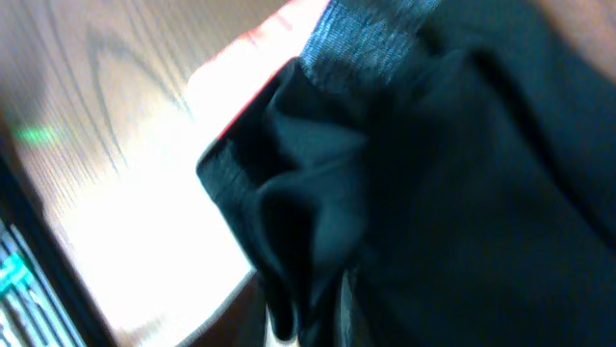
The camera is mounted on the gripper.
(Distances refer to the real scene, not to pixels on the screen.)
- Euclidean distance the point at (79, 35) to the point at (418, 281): 31 cm
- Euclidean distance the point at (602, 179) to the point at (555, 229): 3 cm
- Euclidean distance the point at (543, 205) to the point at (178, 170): 23 cm
